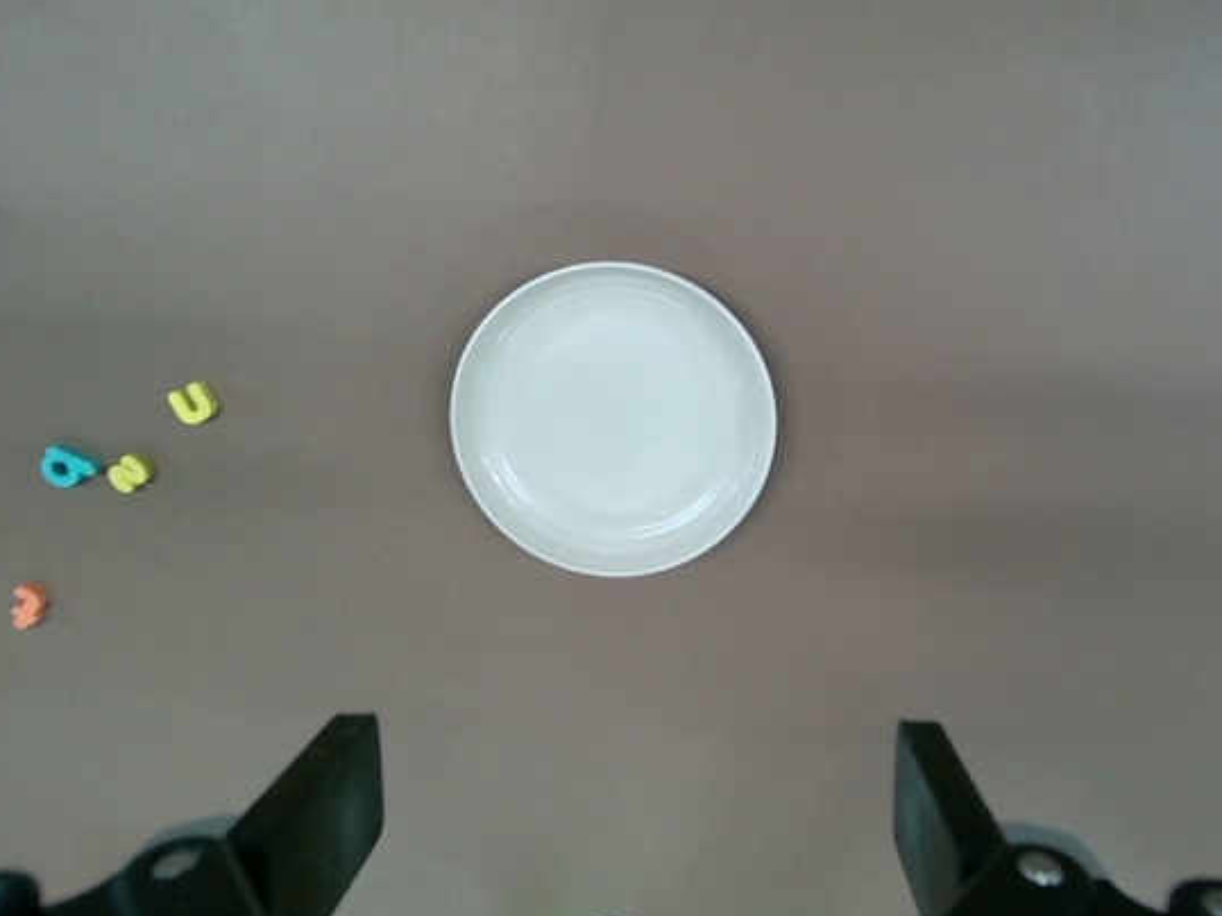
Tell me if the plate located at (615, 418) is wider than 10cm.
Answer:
Yes.
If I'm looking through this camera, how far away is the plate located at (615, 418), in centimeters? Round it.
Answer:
Approx. 56cm.
